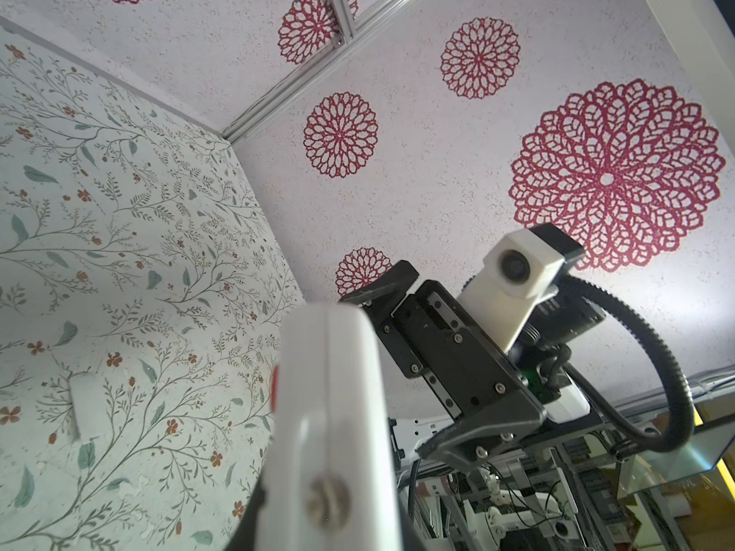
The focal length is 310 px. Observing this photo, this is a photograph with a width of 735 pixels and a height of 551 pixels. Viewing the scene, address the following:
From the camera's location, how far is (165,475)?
303 mm

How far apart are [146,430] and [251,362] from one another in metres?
0.208

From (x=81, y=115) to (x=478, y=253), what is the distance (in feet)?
2.684

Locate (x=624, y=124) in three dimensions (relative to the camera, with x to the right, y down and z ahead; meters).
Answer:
(0.535, -0.299, 0.732)

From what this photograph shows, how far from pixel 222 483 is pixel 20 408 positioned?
22.5 centimetres

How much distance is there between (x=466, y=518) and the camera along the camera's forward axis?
1256 mm

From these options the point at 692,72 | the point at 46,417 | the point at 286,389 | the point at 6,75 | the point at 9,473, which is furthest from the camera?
the point at 692,72

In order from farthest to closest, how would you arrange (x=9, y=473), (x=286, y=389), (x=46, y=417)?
(x=46, y=417)
(x=9, y=473)
(x=286, y=389)

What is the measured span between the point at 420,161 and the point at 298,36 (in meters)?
0.402

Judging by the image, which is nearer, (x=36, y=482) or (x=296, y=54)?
(x=36, y=482)

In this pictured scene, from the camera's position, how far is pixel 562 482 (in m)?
0.721

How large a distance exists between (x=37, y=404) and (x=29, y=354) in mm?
42

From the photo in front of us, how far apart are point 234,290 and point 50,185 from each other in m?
0.297

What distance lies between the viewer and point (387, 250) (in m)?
0.851

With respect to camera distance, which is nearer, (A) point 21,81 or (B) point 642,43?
(A) point 21,81

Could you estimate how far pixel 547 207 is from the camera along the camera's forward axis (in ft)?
2.551

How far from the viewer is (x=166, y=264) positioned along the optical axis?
42.2cm

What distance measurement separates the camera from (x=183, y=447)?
0.334m

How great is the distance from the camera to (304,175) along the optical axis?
33.84 inches

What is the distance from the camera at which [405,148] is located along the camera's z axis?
814 millimetres

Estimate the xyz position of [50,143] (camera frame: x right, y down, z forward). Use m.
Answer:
(-0.391, -0.153, 0.329)

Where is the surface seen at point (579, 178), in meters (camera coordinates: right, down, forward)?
(0.464, -0.204, 0.758)

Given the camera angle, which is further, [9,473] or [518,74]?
[518,74]
